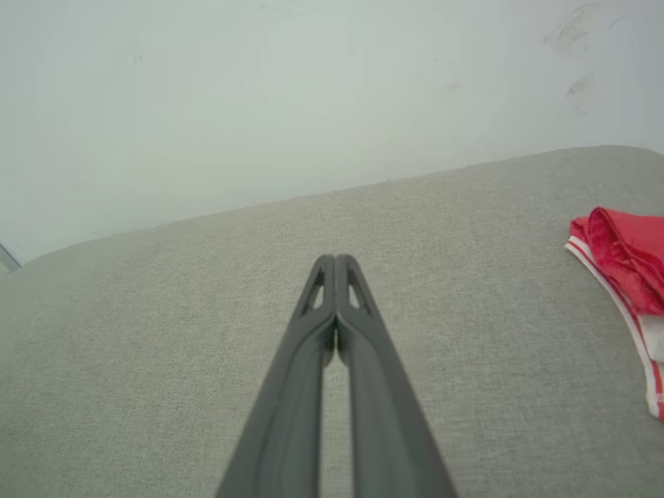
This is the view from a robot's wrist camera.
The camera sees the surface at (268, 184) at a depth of 73.0cm.
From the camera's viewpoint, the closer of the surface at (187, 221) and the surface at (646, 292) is the surface at (646, 292).
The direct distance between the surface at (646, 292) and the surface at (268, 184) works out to 64.5cm.
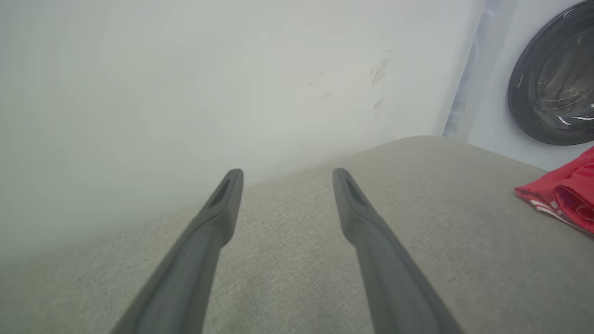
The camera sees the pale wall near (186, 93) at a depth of 38.5cm.
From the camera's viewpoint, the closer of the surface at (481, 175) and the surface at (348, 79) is the surface at (481, 175).
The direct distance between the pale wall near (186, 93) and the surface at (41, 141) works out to 20.9cm.
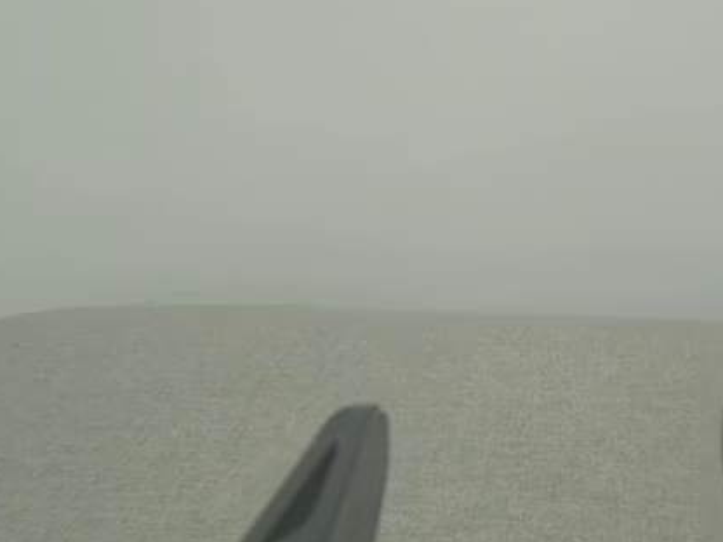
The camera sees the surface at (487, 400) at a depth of 41.1cm.
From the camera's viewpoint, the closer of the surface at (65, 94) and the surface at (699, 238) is the surface at (699, 238).
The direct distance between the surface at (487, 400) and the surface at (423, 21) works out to 32.3cm.
